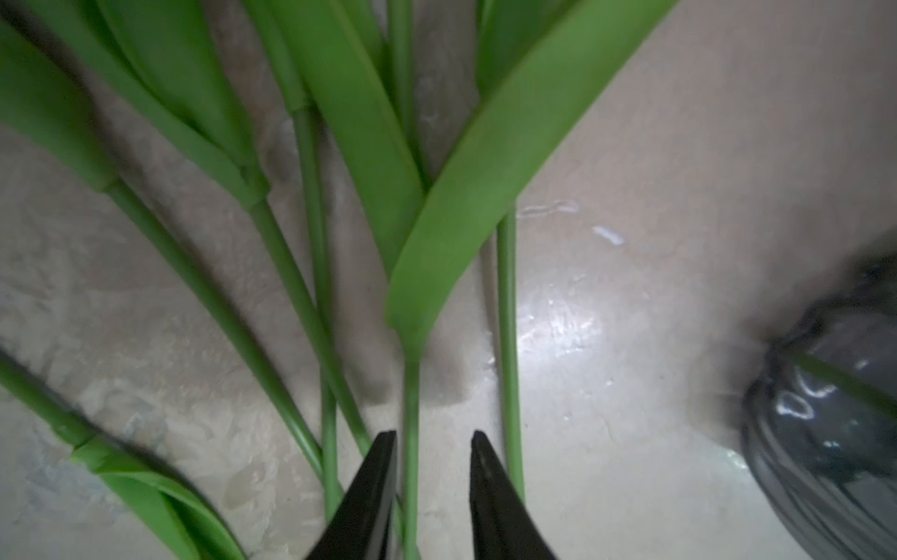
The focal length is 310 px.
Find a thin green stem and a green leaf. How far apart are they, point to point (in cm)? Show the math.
Thin green stem: pixel (123, 195), depth ≈ 8.0 cm
Green leaf: pixel (60, 129), depth ≈ 7.2 cm
Offset in the image plane ≈ 1.4 cm
Depth offset = 8.0 - 7.2 = 0.8 cm
Total distance = √(offset in the image plane² + depth offset²) = √(1.4² + 0.8²) = 1.6 cm
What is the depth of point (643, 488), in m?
0.121
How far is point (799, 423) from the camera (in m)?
0.086
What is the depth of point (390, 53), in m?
0.071
